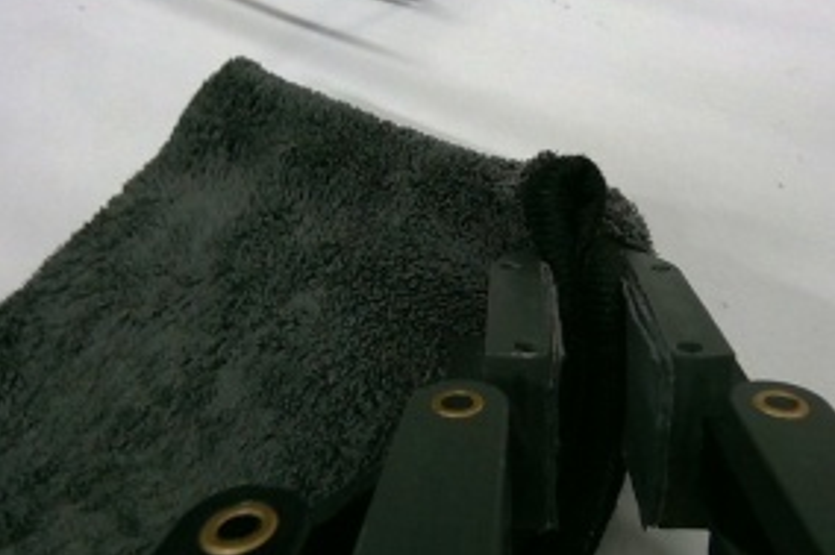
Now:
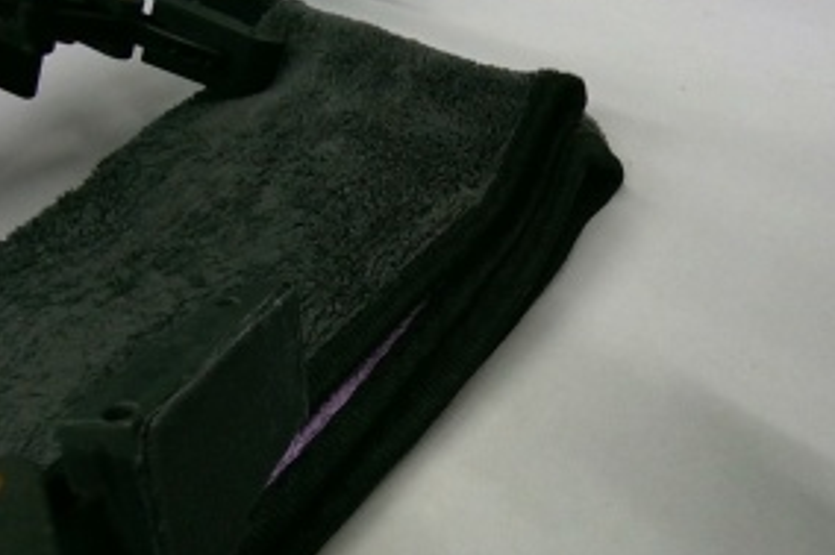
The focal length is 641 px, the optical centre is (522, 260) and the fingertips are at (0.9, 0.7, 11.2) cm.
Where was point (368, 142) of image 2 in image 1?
[359, 292]
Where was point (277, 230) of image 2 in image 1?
[241, 444]
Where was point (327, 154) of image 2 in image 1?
[303, 314]
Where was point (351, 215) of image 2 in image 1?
[340, 422]
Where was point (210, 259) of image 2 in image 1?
[148, 488]
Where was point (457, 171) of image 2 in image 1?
[490, 347]
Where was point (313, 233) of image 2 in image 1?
[289, 453]
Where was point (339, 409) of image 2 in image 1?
out of view
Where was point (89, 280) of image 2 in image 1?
out of view
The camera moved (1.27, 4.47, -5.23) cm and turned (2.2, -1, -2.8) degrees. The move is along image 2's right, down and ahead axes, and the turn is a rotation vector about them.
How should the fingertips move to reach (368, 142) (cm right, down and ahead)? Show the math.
Match in image 1: (359, 292)
Lens distortion: small
Corrected for the turn = (359, 292) rotated by (-2.2, 1, 2.8) degrees = (369, 309)
Disparity in y = 309 - 142 = 167 px
Pixels from centre = 309 - 260 = 49 px
Depth = (focal length · move down - pixels from centre · move ahead) / disparity = (641 · 4.47 - 49 · (-5.23)) / 167 = (2865.27 - (-256.27)) / 167 = 3121.54 / 167 = 18.7 cm
Right of the camera = (x - centre x) · depth / focal length = (368 - 522) · 18.7 / 641 = -4.5 cm
Down from the camera = (y - centre y) · depth / focal length = (142 - 260) · 18.7 / 641 = -3.4 cm
Offset = (right, down, depth) - fingertips = (-4.5, -3.4, 18.7) - (0.9, 0.7, 11.2) = (-5.4, -4.1, 7.5) cm
Would the fingertips close on that exact spot? no
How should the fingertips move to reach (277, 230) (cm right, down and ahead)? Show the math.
Match in image 1: (241, 444)
Lens distortion: small
Corrected for the turn = (241, 444) rotated by (-2.2, 1, 2.8) degrees = (242, 456)
Disparity in y = 456 - 230 = 226 px
Pixels from centre = 456 - 260 = 196 px
Depth = (focal length · move down - pixels from centre · move ahead) / disparity = (641 · 4.47 - 196 · (-5.23)) / 226 = (2865.27 - (-1025.08)) / 226 = 3890.35 / 226 = 17.2 cm
Right of the camera = (x - centre x) · depth / focal length = (277 - 522) · 17.2 / 641 = -6.6 cm
Down from the camera = (y - centre y) · depth / focal length = (230 - 260) · 17.2 / 641 = -0.8 cm
Offset = (right, down, depth) - fingertips = (-6.6, -0.8, 17.2) - (0.9, 0.7, 11.2) = (-7.5, -1.5, 6.0) cm
Would the fingertips close on that exact spot? no
